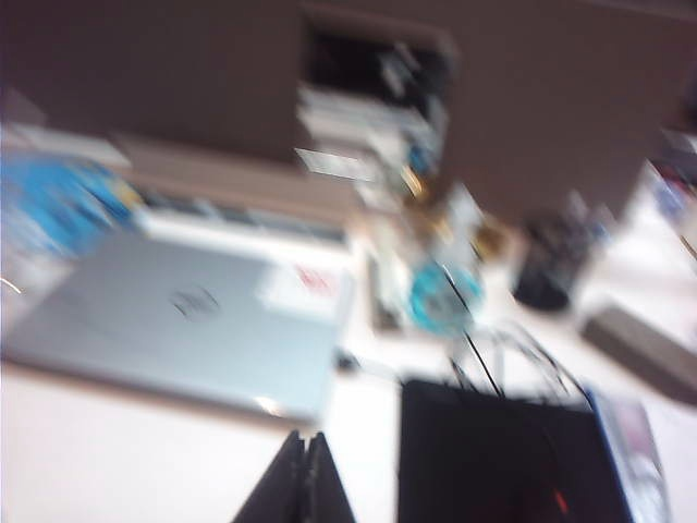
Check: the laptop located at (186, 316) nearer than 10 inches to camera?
No
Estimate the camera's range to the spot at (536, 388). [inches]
21.4
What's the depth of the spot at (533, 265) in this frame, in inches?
25.6
